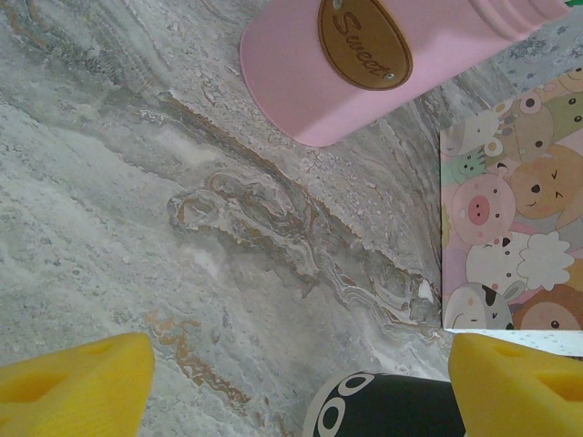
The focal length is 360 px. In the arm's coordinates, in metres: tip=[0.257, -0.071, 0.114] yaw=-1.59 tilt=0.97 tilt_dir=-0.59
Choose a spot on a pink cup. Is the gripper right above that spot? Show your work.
Pink cup: at (296, 88)
Going straight down, the gripper lands at: (167, 346)
Gap right in the picture: about 0.046 m
Gap up in the picture: about 0.145 m
Picture right, in the arm's axes = (cos(yaw), sin(yaw)) = (cos(-1.59), sin(-1.59)) = (-0.019, -1.000)
Picture up, in the arm's axes = (-sin(yaw), cos(yaw)) = (1.000, -0.019)
Move = gap right * picture right + gap up * picture up = 0.046 * (-0.019, -1.000) + 0.145 * (1.000, -0.019) = (0.144, -0.049) m
Goal = tip + move = (0.257, -0.071) + (0.144, -0.049) = (0.401, -0.120) m
Length of the move = sqrt(0.144^2 + (-0.049)^2) = 0.152 m
Lined up (within 0.02 m)? 0.152 >= 0.02, so no
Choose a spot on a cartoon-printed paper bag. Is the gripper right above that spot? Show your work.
Cartoon-printed paper bag: at (513, 159)
Going straight down, the gripper lands at: (167, 346)
Gap right in the picture: about 0.260 m
Gap up in the picture: about 0.153 m
Picture right, in the arm's axes = (cos(yaw), sin(yaw)) = (cos(-1.59), sin(-1.59)) = (-0.019, -1.000)
Picture up, in the arm's axes = (-sin(yaw), cos(yaw)) = (1.000, -0.019)
Move = gap right * picture right + gap up * picture up = 0.260 * (-0.019, -1.000) + 0.153 * (1.000, -0.019) = (0.148, -0.263) m
Goal = tip + move = (0.257, -0.071) + (0.148, -0.263) = (0.405, -0.334) m
Length of the move = sqrt(0.148^2 + (-0.263)^2) = 0.302 m
Lined up (within 0.02 m)? 0.302 >= 0.02, so no
